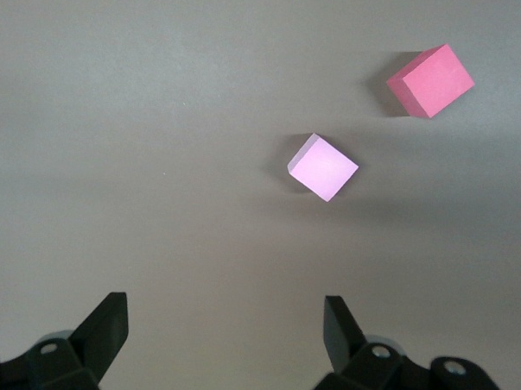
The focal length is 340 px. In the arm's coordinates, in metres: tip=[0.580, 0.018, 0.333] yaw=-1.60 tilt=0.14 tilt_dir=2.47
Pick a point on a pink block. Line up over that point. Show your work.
Pink block: at (435, 78)
Where the gripper would land: (259, 183)
Offset right in the image ~ 0.211 m
Offset up in the image ~ 0.136 m
Image right, in the arm's axes = (cos(yaw), sin(yaw)) = (cos(-1.60), sin(-1.60)) = (-0.029, -1.000)
Image up, in the arm's axes = (-sin(yaw), cos(yaw)) = (1.000, -0.029)
Move = offset right * image right + offset up * image up = 0.211 * (-0.029, -1.000) + 0.136 * (1.000, -0.029) = (0.130, -0.215) m
New position = tip + move = (0.580, 0.018) + (0.130, -0.215) = (0.710, -0.197) m
Distance to move = sqrt(0.130**2 + (-0.215)**2) = 0.251 m
Lined up before moving (within 0.02 m)? 0.251 >= 0.02, so no
